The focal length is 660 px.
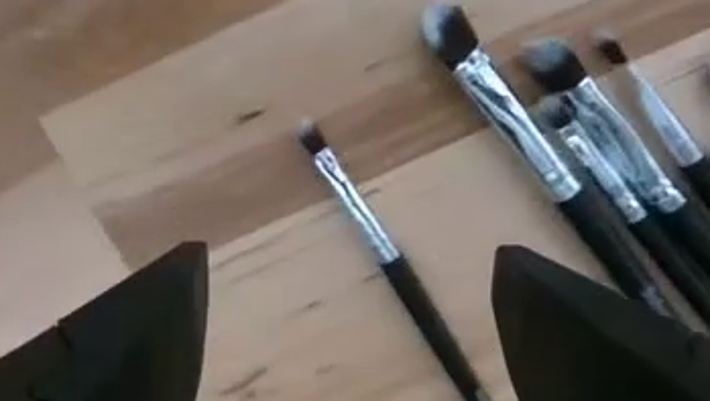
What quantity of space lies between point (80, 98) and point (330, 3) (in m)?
0.056

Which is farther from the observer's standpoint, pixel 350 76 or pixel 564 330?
pixel 350 76

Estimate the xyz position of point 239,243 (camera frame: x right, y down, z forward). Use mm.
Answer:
(-27, 10, 153)

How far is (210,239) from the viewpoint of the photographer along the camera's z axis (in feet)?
0.496

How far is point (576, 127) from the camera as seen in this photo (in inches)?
6.06

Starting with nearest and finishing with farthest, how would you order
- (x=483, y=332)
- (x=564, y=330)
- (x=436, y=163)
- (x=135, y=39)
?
(x=564, y=330) < (x=135, y=39) < (x=436, y=163) < (x=483, y=332)

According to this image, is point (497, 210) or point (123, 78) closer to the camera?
point (123, 78)

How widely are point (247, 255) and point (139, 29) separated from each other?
0.057 metres

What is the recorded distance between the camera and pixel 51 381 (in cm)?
6.0

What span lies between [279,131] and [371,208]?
0.029 metres

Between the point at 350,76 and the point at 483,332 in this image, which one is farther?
the point at 483,332

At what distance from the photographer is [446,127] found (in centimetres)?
15.2

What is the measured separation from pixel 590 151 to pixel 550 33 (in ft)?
0.095

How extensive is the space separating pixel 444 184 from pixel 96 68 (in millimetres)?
82

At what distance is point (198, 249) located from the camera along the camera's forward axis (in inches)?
4.01

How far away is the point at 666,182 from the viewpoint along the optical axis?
0.530 ft

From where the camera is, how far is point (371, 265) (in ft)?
0.532

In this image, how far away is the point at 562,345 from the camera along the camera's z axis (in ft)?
0.276

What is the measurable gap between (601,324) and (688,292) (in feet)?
0.377

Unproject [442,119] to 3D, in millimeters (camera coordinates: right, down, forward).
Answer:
(19, -18, 151)

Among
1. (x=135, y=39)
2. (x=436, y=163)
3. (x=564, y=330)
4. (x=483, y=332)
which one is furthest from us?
(x=483, y=332)

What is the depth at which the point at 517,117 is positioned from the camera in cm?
15.1

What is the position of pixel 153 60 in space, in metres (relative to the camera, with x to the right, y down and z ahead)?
(-0.042, -0.029, 0.133)
